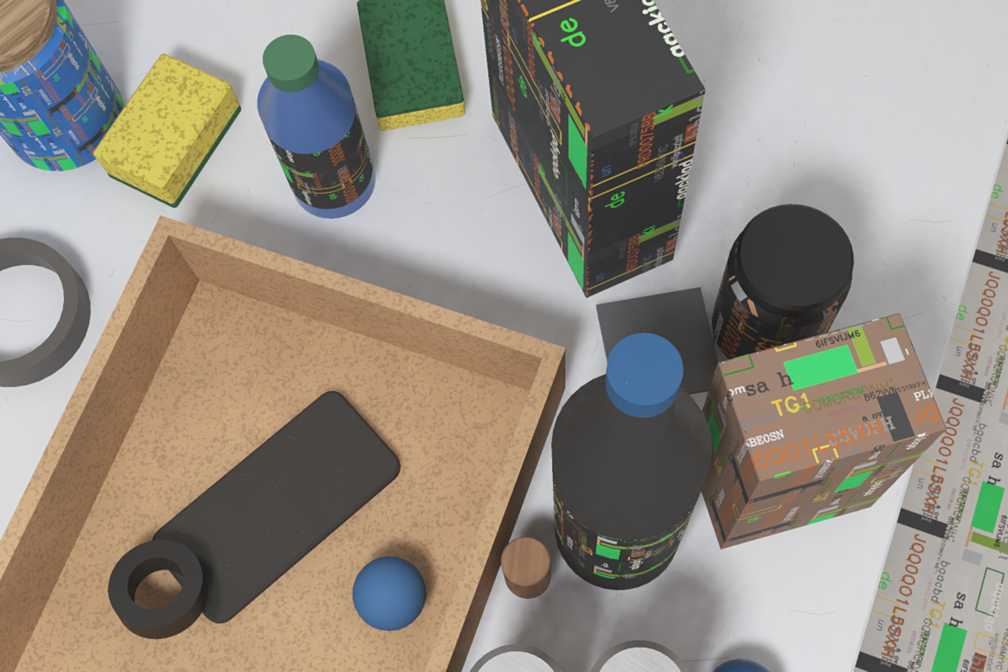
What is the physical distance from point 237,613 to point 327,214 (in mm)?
264

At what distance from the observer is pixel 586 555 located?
0.719 m

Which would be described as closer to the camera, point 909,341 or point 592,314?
point 909,341

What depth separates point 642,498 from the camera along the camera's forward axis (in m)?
0.601

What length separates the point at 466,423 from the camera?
82.7 cm

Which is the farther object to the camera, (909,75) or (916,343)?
(909,75)

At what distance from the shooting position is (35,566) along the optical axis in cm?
76.9

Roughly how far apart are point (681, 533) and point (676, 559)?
9.7 cm

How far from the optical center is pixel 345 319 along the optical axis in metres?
0.832

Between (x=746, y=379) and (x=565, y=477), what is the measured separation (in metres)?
0.106

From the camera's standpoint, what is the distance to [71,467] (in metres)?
0.774

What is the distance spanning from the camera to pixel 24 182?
2.961ft

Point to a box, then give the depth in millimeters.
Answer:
[814, 429], 642 millimeters

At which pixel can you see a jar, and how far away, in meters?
(782, 280), 0.732 meters

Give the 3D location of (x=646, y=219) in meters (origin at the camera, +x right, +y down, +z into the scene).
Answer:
(0.084, -0.069, 0.779)

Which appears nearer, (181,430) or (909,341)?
(909,341)

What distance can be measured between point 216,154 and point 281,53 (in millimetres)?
173

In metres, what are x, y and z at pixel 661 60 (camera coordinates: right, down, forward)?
(0.079, -0.138, 0.666)

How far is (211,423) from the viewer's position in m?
0.835
